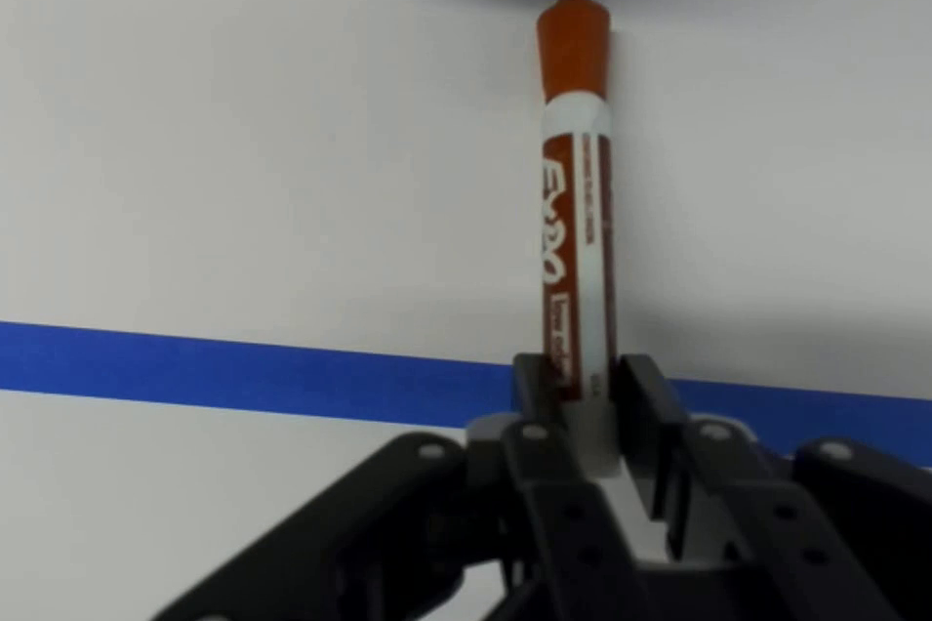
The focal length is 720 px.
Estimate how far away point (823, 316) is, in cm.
21.8
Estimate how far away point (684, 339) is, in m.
0.222
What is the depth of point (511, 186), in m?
0.207
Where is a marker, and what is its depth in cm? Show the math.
Position in the image: (573, 24)
Edge pixels: (543, 232), (611, 230)
Size in pixels = √((611 − 543)² + (232 − 230)²) = 68 px
Real size ≈ 1.6 cm
Depth = focal length × real size / size in pixels = 720 × 1.6 / 68 = 16.9 cm
